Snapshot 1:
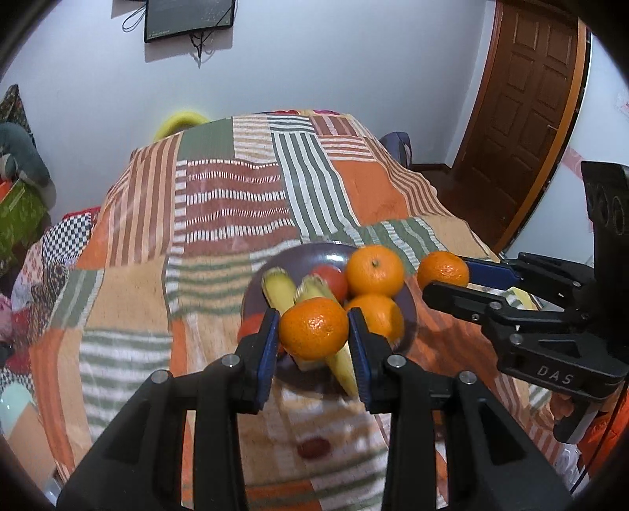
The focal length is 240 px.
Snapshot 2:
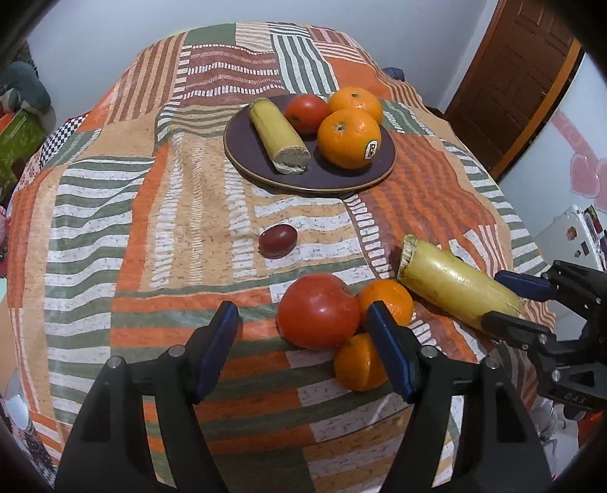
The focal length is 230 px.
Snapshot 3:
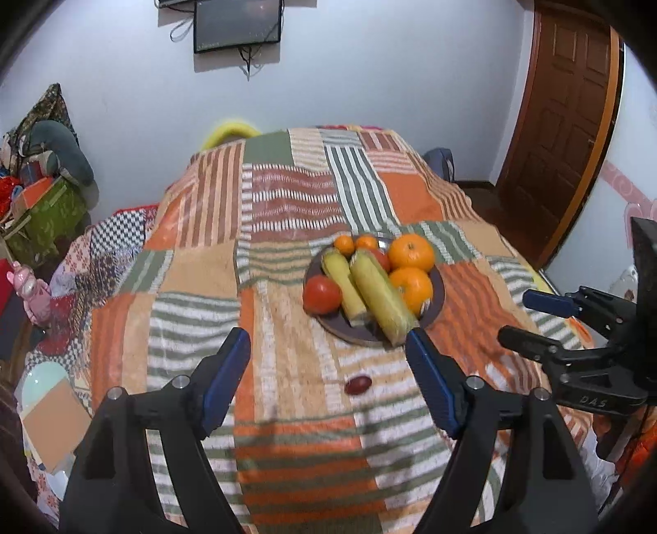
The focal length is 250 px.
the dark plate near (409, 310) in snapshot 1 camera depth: 26 cm
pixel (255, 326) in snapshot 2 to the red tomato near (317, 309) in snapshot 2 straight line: 5 cm
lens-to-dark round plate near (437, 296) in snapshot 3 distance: 32 cm
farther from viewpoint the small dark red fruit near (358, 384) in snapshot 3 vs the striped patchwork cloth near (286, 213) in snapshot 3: The striped patchwork cloth
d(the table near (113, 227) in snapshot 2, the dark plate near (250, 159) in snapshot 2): 15 cm
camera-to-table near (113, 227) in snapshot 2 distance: 16 cm
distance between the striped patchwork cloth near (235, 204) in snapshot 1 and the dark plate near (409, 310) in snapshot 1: 29 cm
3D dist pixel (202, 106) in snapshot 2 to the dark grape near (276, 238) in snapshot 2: 27 cm
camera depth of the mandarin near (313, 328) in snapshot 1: 10 cm
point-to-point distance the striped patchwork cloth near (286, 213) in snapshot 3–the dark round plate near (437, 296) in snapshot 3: 29 cm
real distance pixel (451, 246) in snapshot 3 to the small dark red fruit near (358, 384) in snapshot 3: 30 cm
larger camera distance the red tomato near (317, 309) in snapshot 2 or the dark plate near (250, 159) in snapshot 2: The dark plate
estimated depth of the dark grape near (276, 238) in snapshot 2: 16 cm
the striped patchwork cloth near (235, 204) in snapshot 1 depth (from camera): 36 cm
